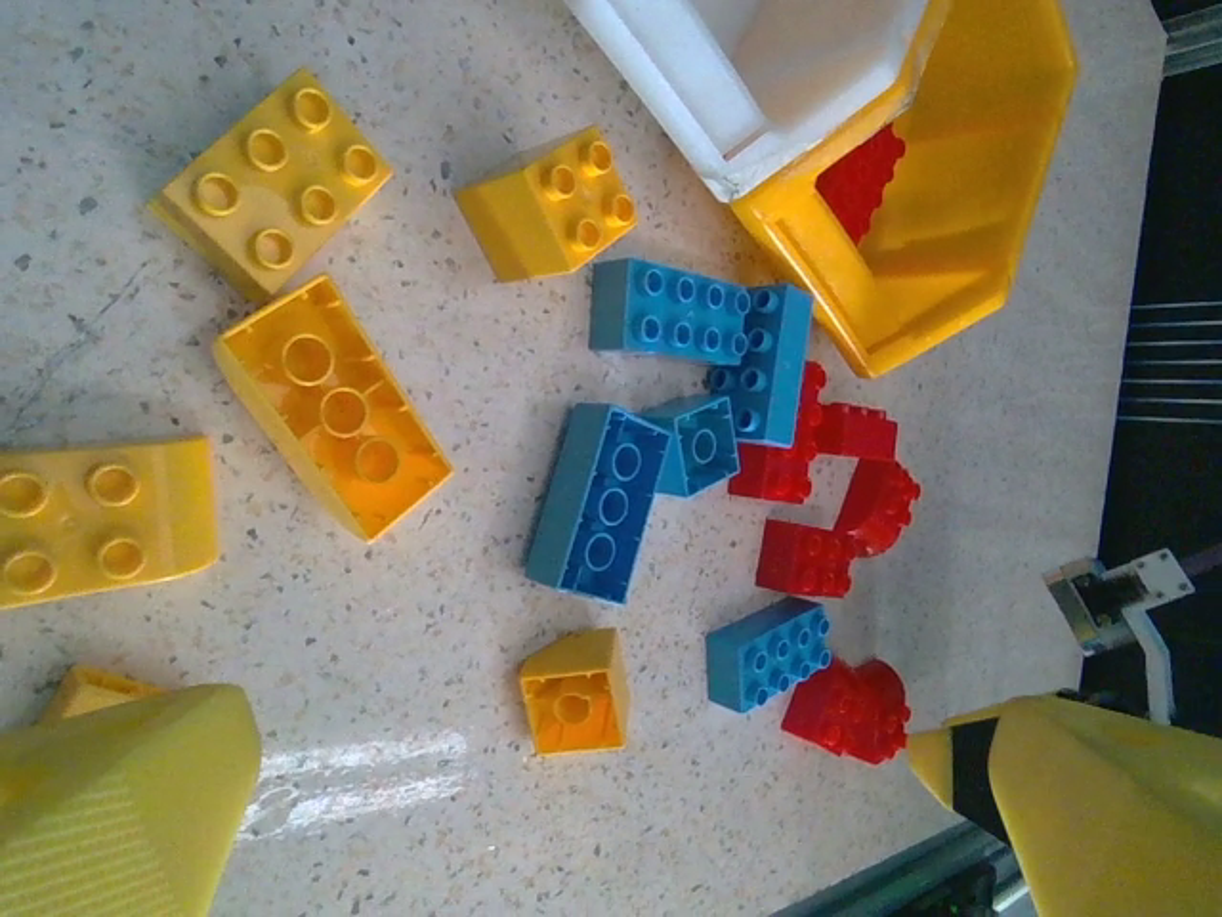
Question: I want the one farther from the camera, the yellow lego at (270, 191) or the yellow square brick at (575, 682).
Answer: I think the yellow square brick.

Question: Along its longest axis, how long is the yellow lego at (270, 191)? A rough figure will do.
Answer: 2 inches end to end.

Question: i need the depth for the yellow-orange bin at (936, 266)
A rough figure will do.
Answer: It's 13 inches away.

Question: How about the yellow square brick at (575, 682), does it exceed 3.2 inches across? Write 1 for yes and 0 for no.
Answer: 0

